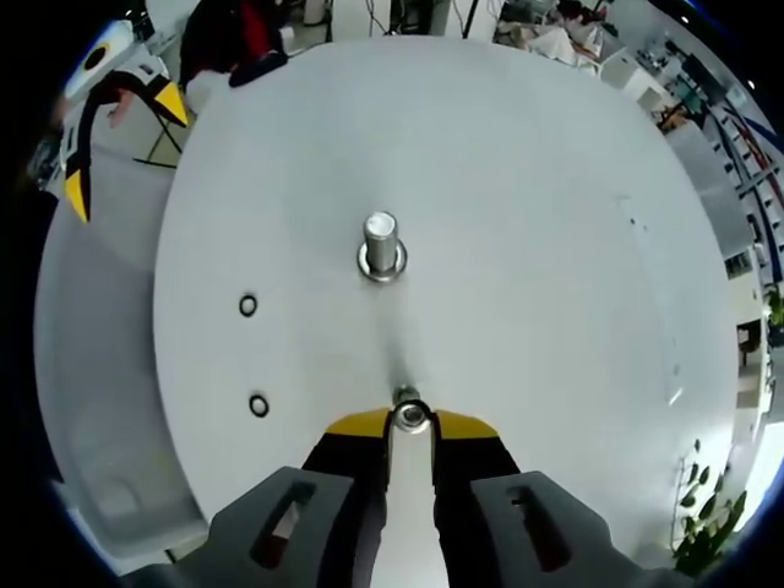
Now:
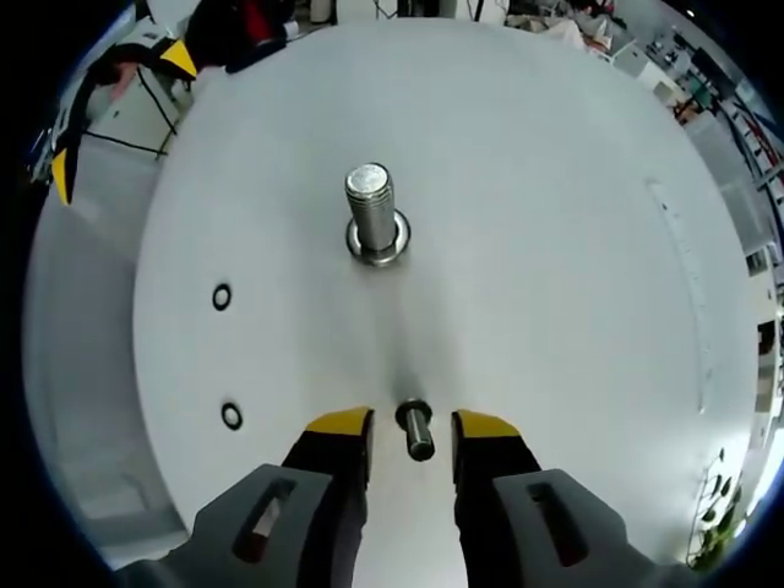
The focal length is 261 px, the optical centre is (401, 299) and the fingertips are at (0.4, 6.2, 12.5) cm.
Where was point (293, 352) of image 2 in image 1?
[313, 351]
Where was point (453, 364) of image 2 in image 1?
[442, 364]
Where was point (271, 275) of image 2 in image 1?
[291, 287]
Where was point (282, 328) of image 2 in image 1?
[303, 332]
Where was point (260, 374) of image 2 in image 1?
[285, 369]
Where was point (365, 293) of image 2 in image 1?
[373, 305]
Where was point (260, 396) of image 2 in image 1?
[284, 389]
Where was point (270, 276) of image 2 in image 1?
[290, 288]
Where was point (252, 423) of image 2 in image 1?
[277, 410]
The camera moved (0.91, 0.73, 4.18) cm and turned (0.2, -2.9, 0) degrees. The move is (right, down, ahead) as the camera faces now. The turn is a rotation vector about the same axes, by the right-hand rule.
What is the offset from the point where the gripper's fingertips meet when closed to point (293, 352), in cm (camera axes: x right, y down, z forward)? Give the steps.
Same point in image 1: (313, 351)
Lens distortion: too large to triangulate
Depth by eye ≈ 14.1 cm
Right of the camera ≈ -6.3 cm
Down from the camera ≈ 3.1 cm
From the fingertips = (right, down, depth) − fingertips = (-6.3, 3.1, 14.1) − (0.4, 6.2, 12.5) = (-6.7, -3.1, 1.6) cm
Would closing now pinch that exact spot? no
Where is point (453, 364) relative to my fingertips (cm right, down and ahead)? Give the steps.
Same point in image 1: (442, 364)
Lens distortion: small
Without the rotation = (442, 364) rotated by (-0.2, 2.9, 0) degrees = (456, 366)
Parallax in x = 456 − 453 = 3 px, too small to triangulate
Depth by eye ≈ 14.0 cm
Right of the camera ≈ 2.9 cm
Down from the camera ≈ 3.6 cm
From the fingertips = (right, down, depth) − fingertips = (2.9, 3.6, 14.0) − (0.4, 6.2, 12.5) = (2.5, -2.6, 1.5) cm
Would closing now pinch that exact spot? no
